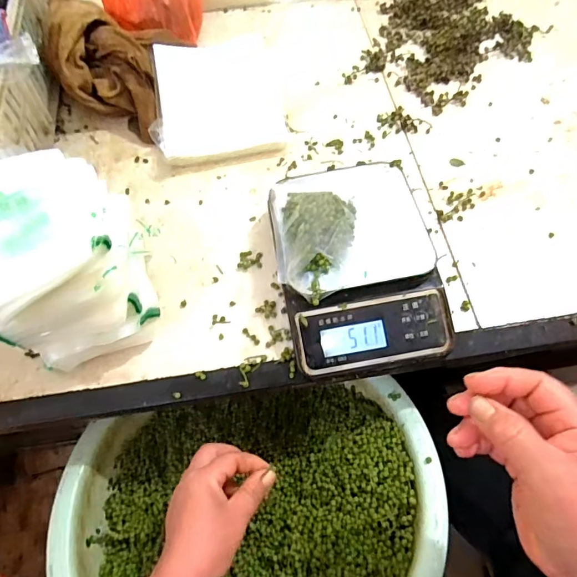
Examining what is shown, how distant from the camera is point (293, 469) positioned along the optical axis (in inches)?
19.66

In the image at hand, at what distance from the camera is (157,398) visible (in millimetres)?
427

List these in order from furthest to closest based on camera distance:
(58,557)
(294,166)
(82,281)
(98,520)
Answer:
1. (294,166)
2. (98,520)
3. (58,557)
4. (82,281)

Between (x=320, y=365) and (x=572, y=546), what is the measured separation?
0.742 feet

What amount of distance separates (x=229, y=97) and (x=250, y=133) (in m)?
0.07

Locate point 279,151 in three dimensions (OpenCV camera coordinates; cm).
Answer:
(-1.1, -17.5, 56.6)

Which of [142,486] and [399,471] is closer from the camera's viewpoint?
[399,471]

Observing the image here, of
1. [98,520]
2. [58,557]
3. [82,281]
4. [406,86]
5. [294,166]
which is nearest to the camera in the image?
[82,281]

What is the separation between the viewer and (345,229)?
416mm

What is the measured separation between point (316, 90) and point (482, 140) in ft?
0.76

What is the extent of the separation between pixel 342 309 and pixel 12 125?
16.74 inches

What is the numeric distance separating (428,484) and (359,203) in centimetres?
28.6

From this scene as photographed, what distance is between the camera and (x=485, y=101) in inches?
23.42

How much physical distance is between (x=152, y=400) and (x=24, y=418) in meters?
0.12

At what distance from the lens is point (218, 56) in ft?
2.09

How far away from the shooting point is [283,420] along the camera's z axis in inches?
21.82

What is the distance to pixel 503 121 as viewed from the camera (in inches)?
22.73

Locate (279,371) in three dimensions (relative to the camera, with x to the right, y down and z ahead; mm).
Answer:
(-8, 81, 428)

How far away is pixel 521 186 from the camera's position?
0.52 m

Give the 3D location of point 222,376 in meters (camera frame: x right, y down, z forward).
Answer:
(-0.064, 0.086, 0.430)

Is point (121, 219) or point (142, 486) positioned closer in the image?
point (121, 219)

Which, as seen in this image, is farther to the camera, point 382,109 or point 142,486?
point 382,109

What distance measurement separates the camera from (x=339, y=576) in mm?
421
